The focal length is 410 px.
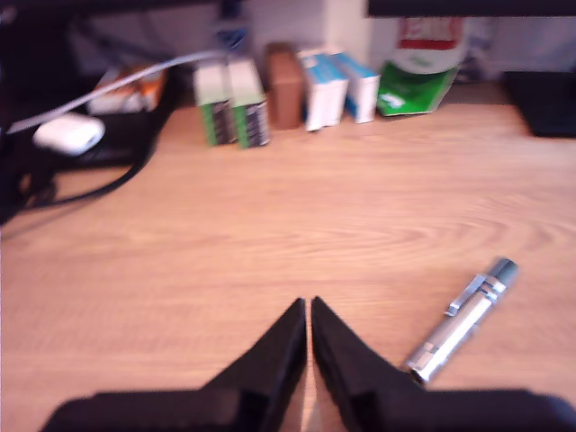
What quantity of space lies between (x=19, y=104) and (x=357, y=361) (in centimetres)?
53.3

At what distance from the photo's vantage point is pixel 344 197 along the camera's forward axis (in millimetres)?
350

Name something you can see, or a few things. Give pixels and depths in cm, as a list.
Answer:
- pointer (461, 322): 23.4 cm

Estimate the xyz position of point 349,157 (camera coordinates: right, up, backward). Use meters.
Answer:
(0.051, 0.066, -0.403)

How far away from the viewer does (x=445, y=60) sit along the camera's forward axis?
18.28 inches

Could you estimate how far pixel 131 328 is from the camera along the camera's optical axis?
251mm

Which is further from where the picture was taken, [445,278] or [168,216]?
[168,216]

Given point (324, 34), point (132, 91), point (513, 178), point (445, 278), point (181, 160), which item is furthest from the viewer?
point (324, 34)

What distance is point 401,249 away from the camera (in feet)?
0.968

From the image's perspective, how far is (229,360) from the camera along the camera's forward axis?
0.231 metres

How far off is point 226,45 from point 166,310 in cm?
38.4

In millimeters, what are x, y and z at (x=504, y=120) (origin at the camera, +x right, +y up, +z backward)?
(228, 115, -453)

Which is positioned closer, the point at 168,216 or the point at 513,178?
the point at 168,216

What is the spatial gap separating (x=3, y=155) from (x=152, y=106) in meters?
0.153

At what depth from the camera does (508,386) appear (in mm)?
211

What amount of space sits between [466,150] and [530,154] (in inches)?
2.27

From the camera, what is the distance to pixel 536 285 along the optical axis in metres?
0.263

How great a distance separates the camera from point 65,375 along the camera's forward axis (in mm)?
228
